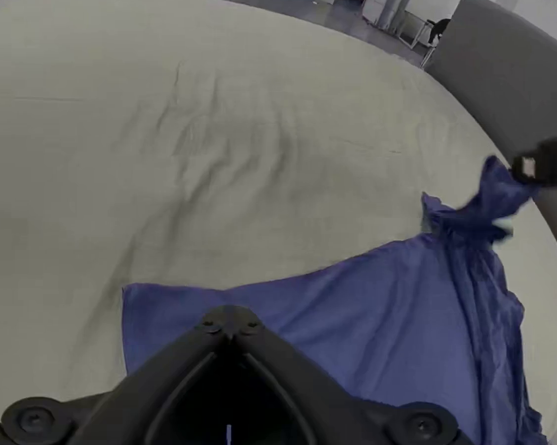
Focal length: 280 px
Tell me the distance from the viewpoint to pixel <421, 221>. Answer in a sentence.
Measured from the camera, pixel <421, 221> is 403 millimeters away.
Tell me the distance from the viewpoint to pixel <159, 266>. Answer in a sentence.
Measured from the camera, pixel <159, 266> is 230 millimeters away.
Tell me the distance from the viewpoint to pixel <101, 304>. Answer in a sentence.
Measured from the camera, pixel <101, 304> is 191 millimeters away.
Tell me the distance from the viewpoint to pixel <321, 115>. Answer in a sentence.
Measured from the camera, pixel <321, 115> is 480 millimeters away.
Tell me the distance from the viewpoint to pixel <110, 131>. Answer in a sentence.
Measured from the camera, pixel <110, 131> is 293 millimeters away.
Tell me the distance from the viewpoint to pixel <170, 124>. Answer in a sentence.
Measured from the camera, pixel <170, 124> is 336 millimeters away.
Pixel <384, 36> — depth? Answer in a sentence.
Pixel <384, 36> appears at a camera distance of 4881 millimeters.
